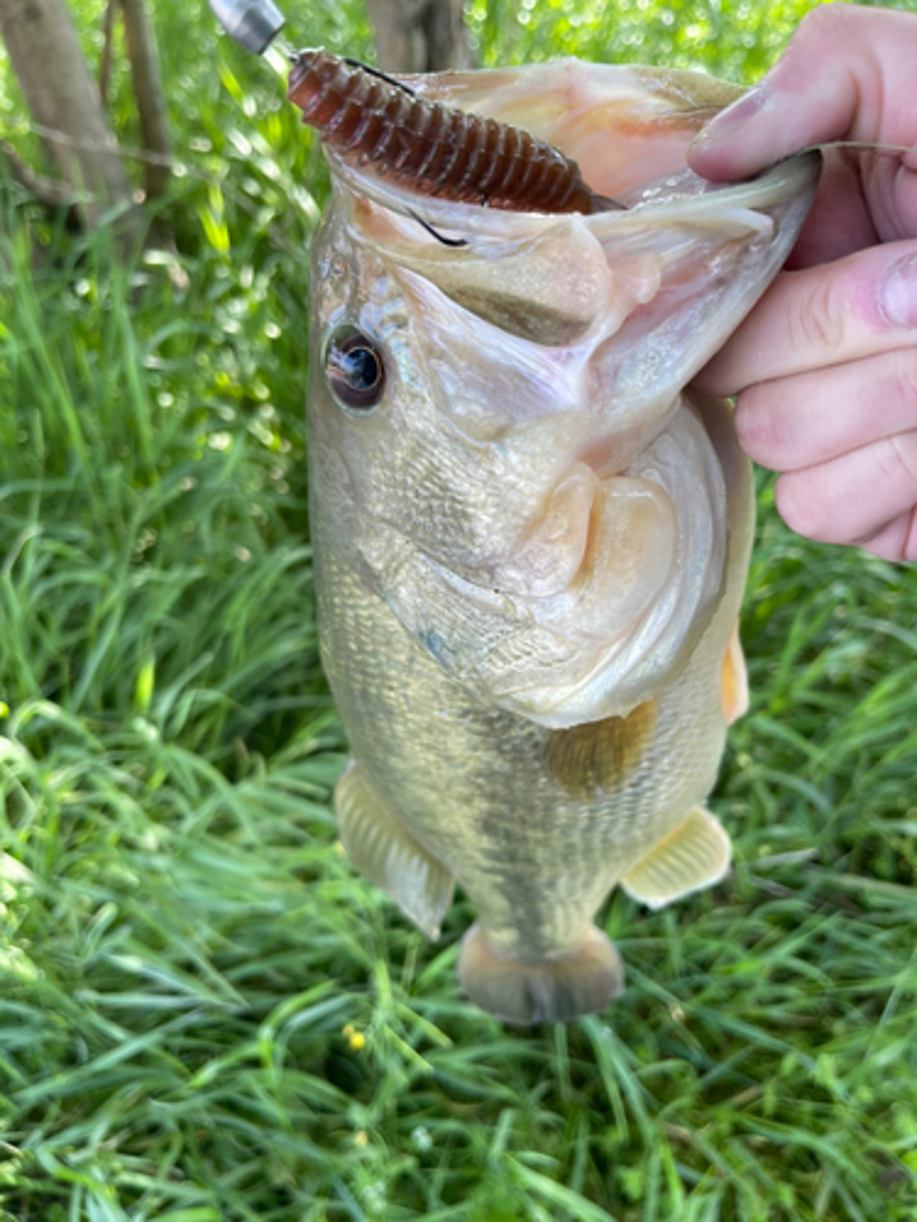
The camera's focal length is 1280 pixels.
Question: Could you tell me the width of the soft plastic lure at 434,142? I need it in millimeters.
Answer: 16 mm.

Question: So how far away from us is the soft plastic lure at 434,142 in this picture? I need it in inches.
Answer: 8.9 in.

